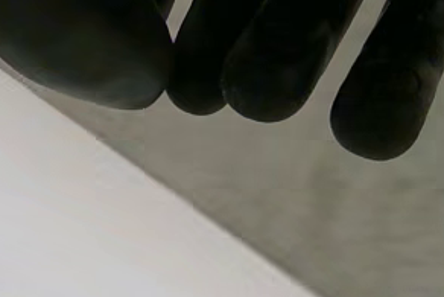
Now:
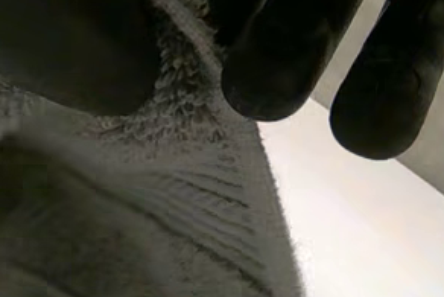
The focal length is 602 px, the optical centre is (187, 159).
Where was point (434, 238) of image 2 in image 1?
out of view
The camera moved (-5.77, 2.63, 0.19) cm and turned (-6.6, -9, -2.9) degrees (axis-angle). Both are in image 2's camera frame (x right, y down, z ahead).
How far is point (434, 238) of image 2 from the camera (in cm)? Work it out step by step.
Match in image 1: out of view, so can't triangulate
Depth ≈ 53.7 cm
